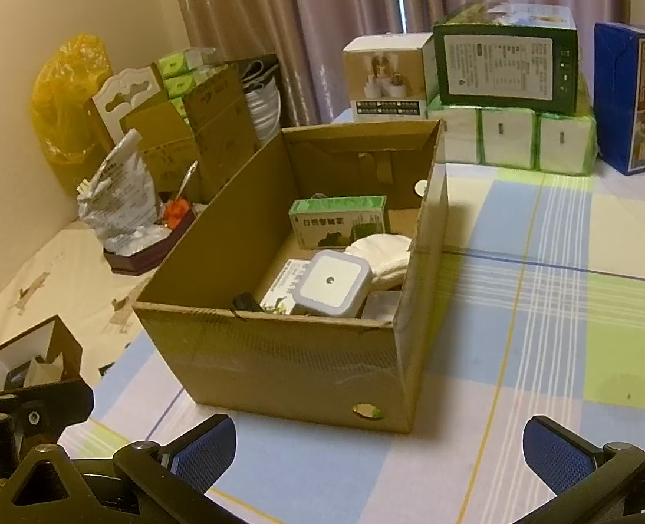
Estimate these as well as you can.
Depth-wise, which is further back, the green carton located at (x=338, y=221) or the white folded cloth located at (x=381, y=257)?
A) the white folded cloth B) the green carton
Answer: B
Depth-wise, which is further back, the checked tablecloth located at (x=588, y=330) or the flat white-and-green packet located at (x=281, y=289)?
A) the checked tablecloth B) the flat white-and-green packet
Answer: B
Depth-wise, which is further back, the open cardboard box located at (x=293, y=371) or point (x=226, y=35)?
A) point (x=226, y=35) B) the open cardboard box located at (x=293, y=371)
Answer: A
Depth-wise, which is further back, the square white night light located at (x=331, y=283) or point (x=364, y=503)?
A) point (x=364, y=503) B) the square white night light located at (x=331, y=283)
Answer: B
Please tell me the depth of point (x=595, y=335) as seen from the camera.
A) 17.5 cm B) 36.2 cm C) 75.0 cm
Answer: B
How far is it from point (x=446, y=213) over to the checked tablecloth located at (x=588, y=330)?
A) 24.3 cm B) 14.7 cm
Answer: A
